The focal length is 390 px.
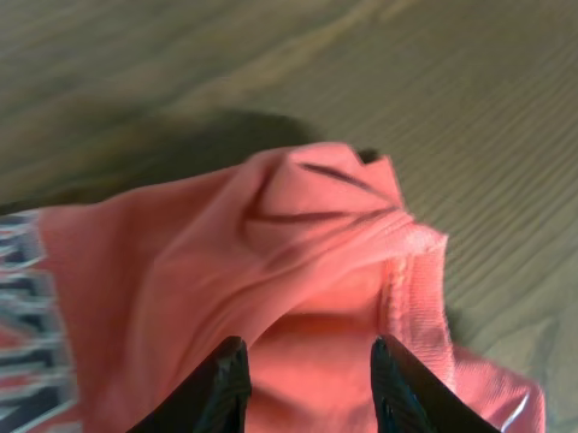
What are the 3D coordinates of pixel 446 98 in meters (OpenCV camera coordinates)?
(0.085, -0.064, 0.205)

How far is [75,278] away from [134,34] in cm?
11.9

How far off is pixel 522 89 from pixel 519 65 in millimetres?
15

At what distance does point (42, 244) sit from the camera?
0.505 ft

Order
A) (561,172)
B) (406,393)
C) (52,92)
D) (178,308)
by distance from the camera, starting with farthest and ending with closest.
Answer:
(561,172), (52,92), (178,308), (406,393)

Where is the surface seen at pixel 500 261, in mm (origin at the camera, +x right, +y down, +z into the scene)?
(108, 23, 193)

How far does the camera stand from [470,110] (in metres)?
0.21

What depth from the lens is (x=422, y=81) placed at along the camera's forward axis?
0.20 metres

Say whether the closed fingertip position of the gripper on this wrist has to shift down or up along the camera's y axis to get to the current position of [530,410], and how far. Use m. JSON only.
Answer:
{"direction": "down", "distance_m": 0.040}

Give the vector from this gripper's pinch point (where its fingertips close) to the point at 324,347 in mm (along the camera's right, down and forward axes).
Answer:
(9, 15, 50)

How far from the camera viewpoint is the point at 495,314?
0.19 meters

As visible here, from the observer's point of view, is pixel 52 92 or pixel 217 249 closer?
pixel 217 249

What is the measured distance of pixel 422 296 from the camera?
0.15 m

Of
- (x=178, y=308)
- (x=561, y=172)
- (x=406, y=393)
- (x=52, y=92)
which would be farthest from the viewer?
(x=561, y=172)

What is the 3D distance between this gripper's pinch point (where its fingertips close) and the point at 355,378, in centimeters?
5.7

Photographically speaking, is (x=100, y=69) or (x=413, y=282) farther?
(x=100, y=69)

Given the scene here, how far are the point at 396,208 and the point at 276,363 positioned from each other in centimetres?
7.2

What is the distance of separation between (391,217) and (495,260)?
87 mm

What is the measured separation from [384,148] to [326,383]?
0.12 meters

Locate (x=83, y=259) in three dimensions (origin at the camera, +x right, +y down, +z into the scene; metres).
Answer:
(-0.079, 0.017, 0.155)

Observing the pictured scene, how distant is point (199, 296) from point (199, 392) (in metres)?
0.08

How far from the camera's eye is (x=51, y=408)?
142 mm

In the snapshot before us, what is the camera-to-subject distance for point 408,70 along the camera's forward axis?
0.21 meters

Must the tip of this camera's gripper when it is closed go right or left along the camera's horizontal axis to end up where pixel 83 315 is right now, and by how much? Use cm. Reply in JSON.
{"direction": "left", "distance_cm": 8.2}

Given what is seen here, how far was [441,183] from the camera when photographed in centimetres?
19.7

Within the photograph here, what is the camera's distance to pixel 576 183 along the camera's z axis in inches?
8.09

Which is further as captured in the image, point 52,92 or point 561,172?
point 561,172
